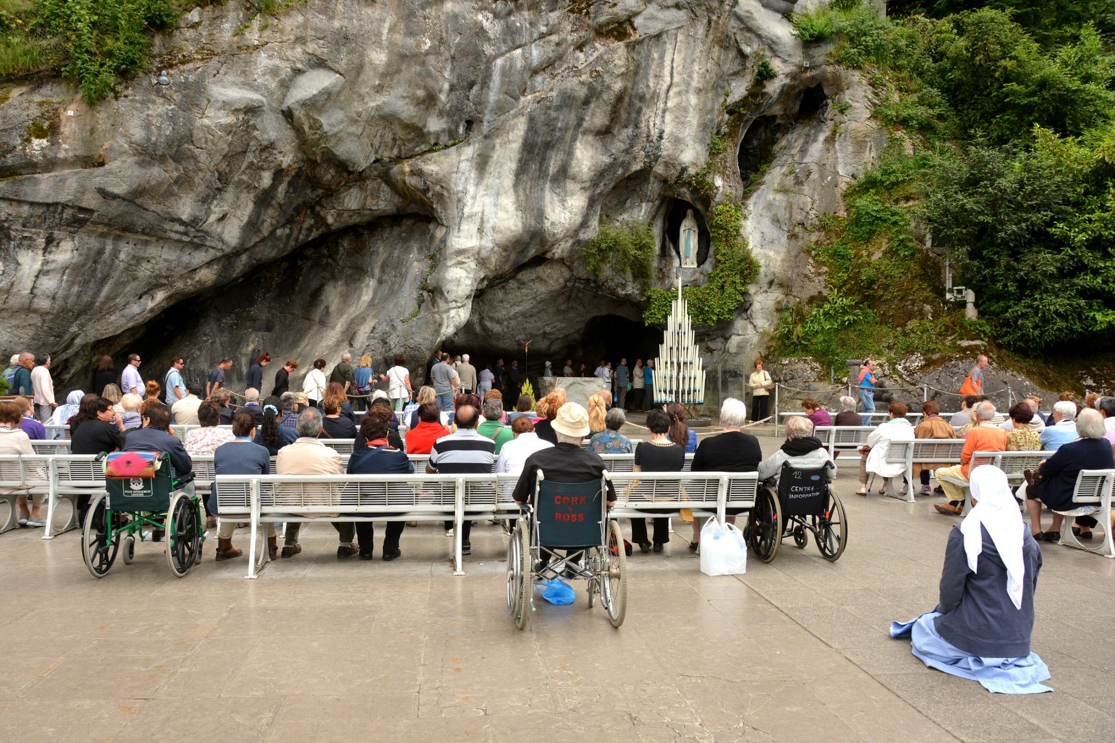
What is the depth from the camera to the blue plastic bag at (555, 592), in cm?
533.6
